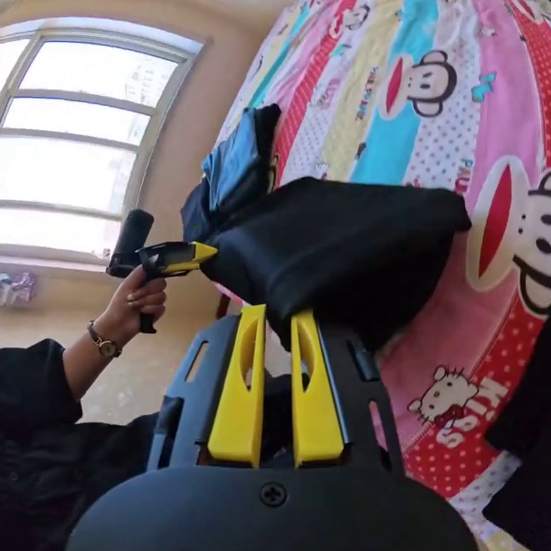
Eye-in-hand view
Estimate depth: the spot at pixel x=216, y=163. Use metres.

About 0.86 m

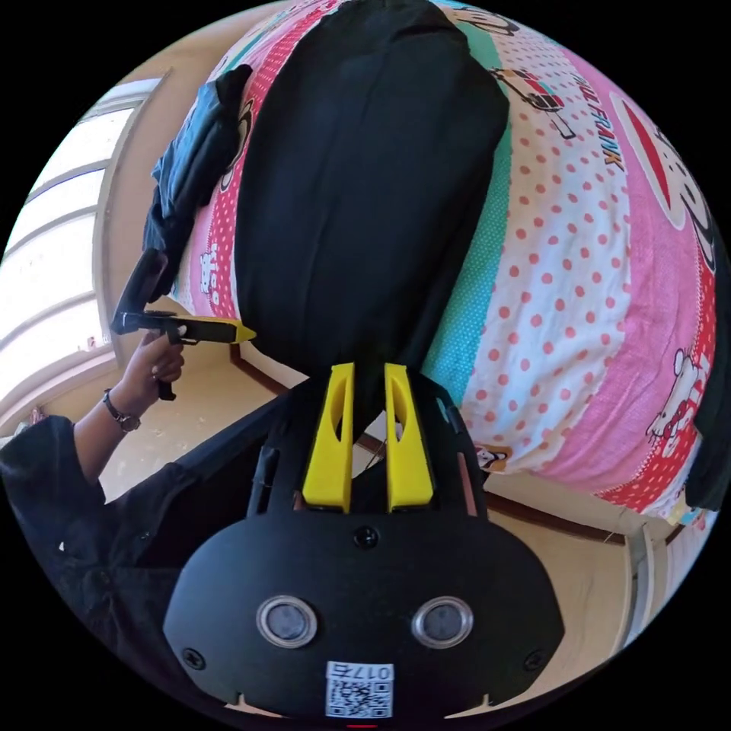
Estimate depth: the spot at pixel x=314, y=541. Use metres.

About 0.04 m

